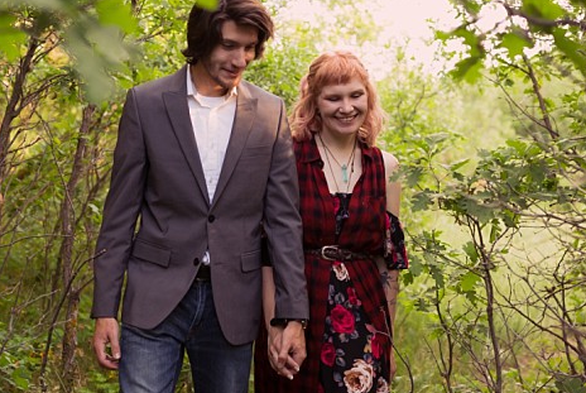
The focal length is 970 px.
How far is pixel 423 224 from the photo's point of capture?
8857mm

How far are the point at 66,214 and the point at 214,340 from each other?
1.70m

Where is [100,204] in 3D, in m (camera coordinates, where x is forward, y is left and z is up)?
(5.97, 1.20, -0.05)

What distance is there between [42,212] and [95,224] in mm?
524

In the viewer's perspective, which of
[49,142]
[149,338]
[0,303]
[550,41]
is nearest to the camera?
[550,41]

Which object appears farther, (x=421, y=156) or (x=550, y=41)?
(x=421, y=156)

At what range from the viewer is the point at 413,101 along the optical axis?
9743 millimetres

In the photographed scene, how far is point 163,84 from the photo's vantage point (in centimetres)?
348

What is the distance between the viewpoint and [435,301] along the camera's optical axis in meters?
3.94

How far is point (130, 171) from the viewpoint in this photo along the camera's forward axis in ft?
11.1

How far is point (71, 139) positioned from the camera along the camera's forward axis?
525 cm

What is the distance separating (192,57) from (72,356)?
6.74 feet

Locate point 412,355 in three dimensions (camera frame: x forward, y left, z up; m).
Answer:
(6.56, -0.80, -1.07)

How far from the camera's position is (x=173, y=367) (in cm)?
337

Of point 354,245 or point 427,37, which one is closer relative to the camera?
point 354,245

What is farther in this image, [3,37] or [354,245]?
[354,245]

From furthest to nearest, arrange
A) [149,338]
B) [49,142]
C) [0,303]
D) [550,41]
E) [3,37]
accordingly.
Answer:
[0,303] > [49,142] > [149,338] > [550,41] > [3,37]

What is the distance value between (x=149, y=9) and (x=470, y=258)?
2.36 meters

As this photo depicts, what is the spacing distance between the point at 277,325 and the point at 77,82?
4.65 feet

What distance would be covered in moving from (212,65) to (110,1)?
71.8 inches

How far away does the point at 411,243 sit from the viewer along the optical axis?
3919 millimetres

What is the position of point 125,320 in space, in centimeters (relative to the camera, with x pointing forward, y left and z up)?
(332, 58, -42)

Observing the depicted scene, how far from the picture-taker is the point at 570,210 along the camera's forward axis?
3.21 meters
